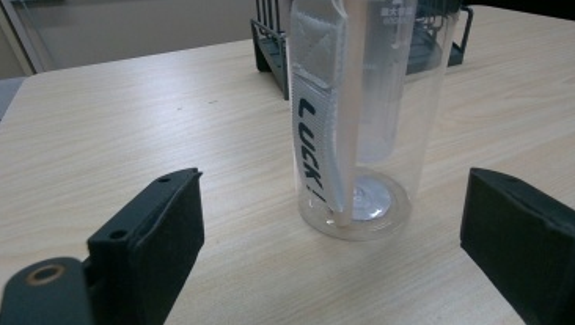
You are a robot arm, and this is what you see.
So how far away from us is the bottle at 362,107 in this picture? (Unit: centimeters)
14.0 cm
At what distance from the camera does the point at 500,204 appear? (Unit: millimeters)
79 mm
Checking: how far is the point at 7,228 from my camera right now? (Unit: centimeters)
21.6 cm
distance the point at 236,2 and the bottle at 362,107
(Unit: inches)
65.2 in
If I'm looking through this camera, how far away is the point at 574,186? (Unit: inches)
8.3 in
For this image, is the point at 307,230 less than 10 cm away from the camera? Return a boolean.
false
